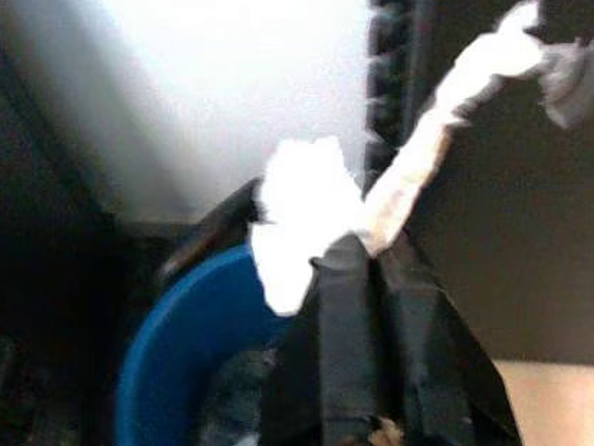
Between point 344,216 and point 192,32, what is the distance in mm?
529

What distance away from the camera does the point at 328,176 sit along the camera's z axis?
12.2 cm

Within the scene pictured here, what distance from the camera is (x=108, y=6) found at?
0.56 m

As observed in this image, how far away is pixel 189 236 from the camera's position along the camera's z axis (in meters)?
0.65

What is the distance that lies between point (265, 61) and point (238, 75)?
0.04 m

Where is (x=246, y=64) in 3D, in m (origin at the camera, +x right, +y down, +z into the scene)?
(-0.053, -0.169, 0.611)

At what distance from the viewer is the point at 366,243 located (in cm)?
9.1

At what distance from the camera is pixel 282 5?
1.754ft

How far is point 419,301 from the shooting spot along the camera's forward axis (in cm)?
7.8

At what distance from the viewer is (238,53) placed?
0.60 m

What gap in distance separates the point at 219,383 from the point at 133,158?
327mm

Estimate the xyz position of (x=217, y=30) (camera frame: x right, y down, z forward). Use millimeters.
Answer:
(-79, -193, 576)

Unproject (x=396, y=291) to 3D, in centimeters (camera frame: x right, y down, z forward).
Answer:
(1.3, 0.9, 8.0)

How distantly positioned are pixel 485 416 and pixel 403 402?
0.01m

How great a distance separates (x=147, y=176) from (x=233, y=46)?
11.89 inches

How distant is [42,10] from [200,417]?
1.495ft

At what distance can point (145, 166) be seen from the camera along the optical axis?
2.664ft

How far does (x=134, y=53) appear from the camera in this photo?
62.1cm
